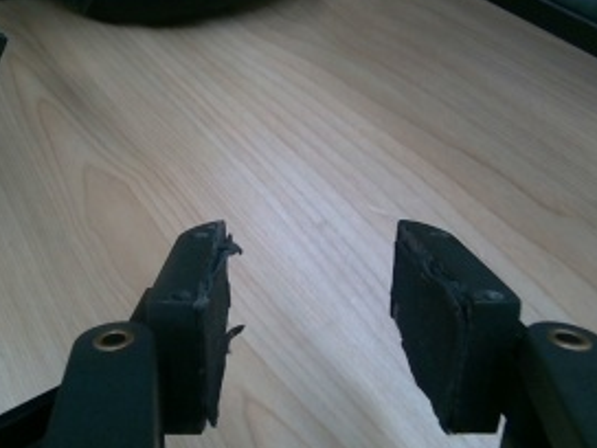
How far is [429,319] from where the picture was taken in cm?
8.6

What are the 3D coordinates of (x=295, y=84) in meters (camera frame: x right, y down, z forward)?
(-0.002, -0.065, 0.225)

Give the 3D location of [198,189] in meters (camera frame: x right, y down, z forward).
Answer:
(-0.042, -0.014, 0.197)

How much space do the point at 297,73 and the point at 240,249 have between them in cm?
9.7

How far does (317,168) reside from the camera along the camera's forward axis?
19.8cm

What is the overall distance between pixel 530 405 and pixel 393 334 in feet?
0.295

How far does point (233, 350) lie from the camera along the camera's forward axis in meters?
0.160

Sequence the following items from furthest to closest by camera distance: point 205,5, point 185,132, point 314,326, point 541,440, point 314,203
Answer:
point 205,5 → point 185,132 → point 314,203 → point 314,326 → point 541,440

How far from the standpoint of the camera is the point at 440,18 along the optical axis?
0.785ft

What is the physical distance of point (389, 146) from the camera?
0.200 meters

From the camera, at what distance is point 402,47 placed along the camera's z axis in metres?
0.231

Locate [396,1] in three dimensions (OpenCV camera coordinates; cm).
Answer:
(5.0, -11.4, 25.0)

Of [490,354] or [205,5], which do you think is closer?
[490,354]

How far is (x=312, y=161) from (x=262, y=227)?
37mm

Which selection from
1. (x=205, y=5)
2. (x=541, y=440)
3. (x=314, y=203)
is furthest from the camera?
(x=205, y=5)

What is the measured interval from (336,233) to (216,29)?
14.1 centimetres

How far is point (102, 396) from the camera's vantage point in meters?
0.059

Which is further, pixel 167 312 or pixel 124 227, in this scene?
pixel 124 227

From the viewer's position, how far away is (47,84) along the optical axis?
0.243m

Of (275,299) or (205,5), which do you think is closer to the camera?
(275,299)

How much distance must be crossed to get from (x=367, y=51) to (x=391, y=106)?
3.8 centimetres

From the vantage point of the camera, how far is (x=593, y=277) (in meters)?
0.163

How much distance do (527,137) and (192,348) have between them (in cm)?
17.2
